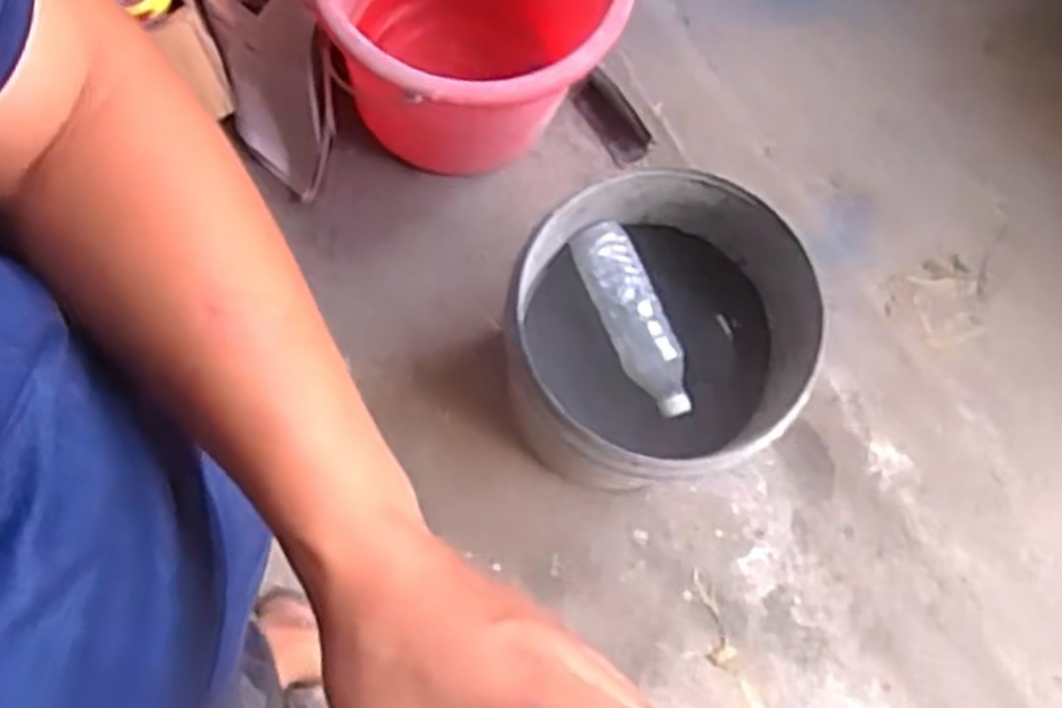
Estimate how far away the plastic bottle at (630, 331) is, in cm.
111.4
